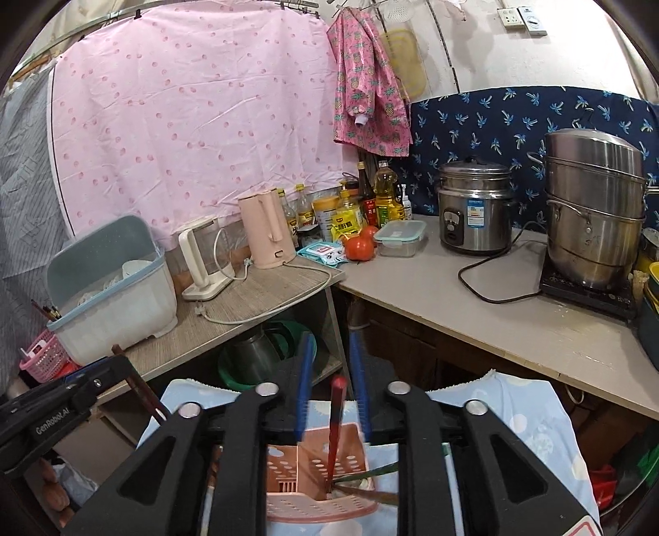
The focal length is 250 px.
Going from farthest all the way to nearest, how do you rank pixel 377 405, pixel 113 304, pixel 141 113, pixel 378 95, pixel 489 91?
pixel 378 95 > pixel 489 91 > pixel 141 113 > pixel 113 304 > pixel 377 405

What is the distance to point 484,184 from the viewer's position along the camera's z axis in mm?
570

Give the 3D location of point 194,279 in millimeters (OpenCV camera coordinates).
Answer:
(-396, 6, 667)

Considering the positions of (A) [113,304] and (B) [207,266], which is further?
(B) [207,266]

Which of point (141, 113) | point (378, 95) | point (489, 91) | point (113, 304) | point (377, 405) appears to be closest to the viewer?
point (377, 405)

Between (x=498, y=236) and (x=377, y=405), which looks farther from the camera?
(x=498, y=236)

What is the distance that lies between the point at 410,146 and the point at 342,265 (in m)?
0.647

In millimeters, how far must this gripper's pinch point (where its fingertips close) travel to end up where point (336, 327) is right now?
688

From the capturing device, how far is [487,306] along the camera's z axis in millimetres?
469

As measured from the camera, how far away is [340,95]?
83.2 cm

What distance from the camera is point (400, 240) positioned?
2.391ft

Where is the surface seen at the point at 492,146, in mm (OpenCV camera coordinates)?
(572, -463, 687)

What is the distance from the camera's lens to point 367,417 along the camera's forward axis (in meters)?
0.069

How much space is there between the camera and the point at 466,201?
0.606m

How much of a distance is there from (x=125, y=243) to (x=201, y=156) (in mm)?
377

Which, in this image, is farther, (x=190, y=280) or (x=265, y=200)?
(x=190, y=280)

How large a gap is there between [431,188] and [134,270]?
1.171 meters

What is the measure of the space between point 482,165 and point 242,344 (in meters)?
0.875

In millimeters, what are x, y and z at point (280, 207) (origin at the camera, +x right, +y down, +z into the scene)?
(-158, -217, 761)

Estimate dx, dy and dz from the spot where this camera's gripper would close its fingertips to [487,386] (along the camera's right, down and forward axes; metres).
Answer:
(0.240, 0.132, 0.185)

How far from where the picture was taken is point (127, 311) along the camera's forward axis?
46.5cm

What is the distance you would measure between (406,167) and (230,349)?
105.1 cm

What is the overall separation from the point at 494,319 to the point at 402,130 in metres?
0.844

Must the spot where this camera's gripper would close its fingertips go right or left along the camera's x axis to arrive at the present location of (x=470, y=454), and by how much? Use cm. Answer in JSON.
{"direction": "right", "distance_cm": 3.7}

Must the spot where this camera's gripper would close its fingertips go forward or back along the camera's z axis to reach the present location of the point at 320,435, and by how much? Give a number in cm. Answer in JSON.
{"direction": "forward", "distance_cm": 7.3}

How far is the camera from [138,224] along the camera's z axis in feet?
1.811

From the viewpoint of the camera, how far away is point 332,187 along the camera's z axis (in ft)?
3.564
